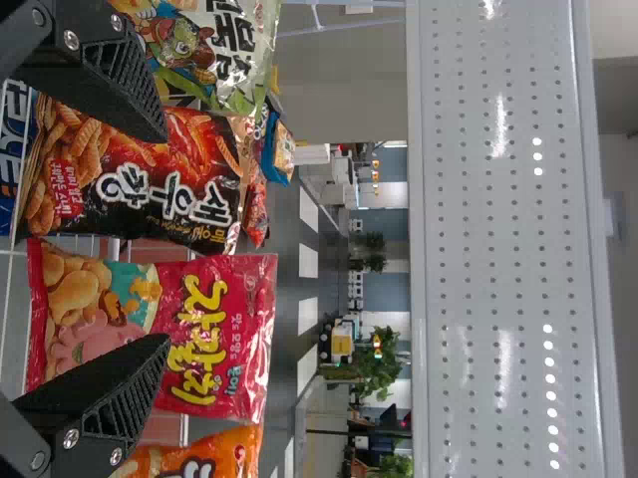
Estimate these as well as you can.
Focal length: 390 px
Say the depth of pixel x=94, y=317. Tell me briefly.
34.4 cm from the camera.
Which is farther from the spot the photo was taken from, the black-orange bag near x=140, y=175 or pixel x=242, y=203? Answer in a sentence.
The more distant is pixel x=242, y=203.
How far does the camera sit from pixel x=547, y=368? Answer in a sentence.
I'd say 38.0 cm.
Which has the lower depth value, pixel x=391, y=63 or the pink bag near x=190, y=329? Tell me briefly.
Closer: the pink bag near x=190, y=329
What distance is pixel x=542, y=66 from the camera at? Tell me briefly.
Maybe 41.1 cm.
